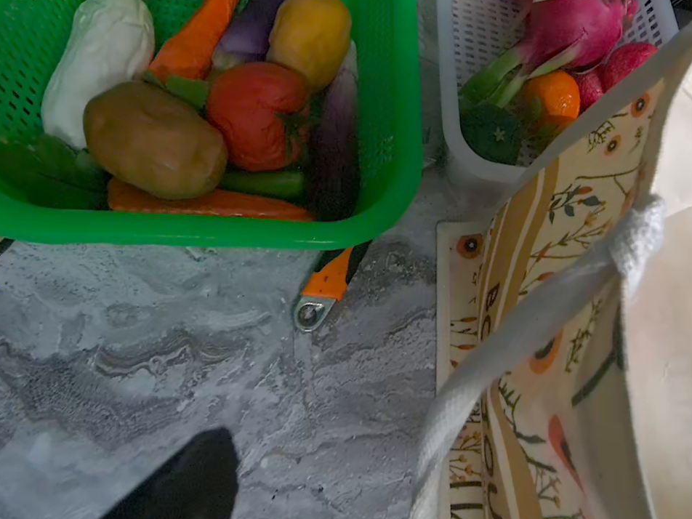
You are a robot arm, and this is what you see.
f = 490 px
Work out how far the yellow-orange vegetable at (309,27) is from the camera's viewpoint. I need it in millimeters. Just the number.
377
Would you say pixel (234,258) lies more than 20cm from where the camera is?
Yes.
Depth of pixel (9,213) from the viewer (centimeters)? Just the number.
29.5
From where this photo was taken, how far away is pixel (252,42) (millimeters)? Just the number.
400
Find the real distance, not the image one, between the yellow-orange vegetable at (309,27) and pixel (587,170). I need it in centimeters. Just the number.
25.1
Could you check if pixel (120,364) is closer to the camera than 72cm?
Yes.
